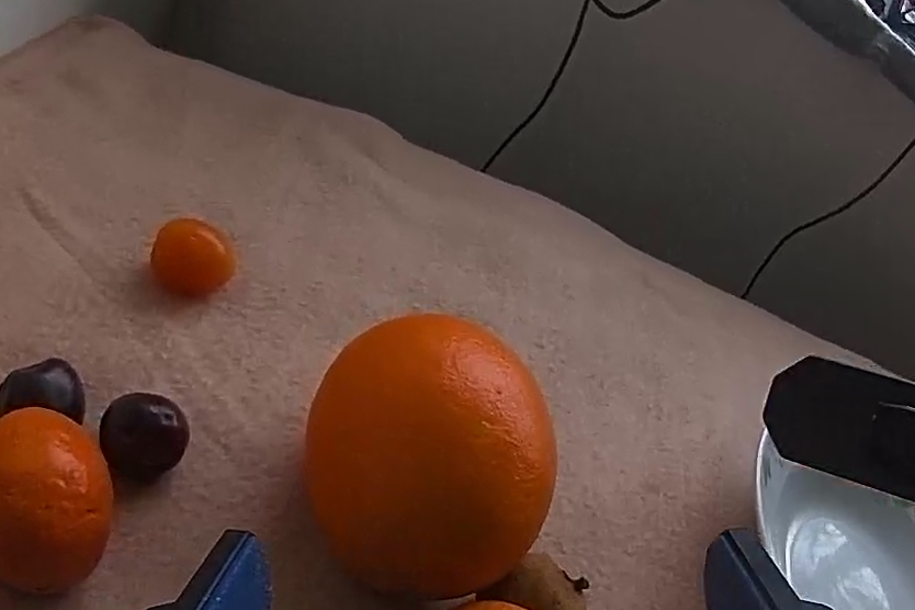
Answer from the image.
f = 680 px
Q1. Rotating the picture 90 degrees counterclockwise, which would sit farther left, the big orange at pixel (427, 458) or the brown fruit at pixel (537, 586)?
(A) the brown fruit
(B) the big orange
A1. (B)

Q2. Cropping in from just one edge, from which edge, top or bottom, would the brown fruit at pixel (537, 586) survive longer than the big orange at pixel (427, 458)?
(A) bottom
(B) top
A2. (B)

